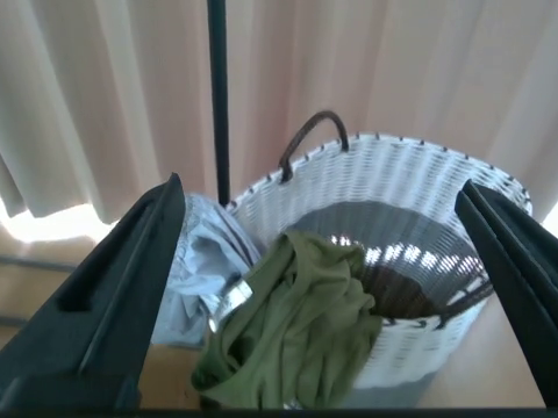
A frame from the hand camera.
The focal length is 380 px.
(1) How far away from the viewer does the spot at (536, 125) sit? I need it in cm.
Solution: About 77.9 centimetres from the camera.
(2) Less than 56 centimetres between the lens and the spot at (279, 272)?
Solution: yes
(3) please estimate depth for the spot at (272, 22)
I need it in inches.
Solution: About 28.4 inches.
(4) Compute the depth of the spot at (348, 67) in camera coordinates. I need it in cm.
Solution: Depth: 79.5 centimetres.
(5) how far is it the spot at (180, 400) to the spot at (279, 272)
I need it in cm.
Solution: Straight line: 53.3 centimetres.
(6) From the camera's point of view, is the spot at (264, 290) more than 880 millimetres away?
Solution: no
